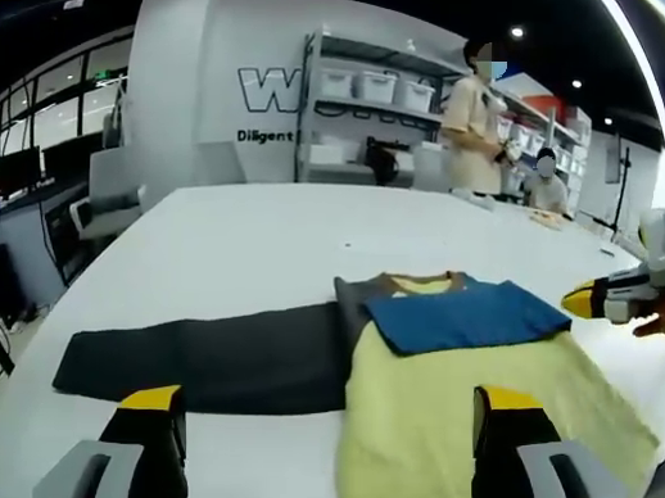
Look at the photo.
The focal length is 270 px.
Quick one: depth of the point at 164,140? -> 185.5cm.
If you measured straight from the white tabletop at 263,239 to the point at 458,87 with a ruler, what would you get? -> 129.9cm.
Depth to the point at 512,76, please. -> 274.5cm.
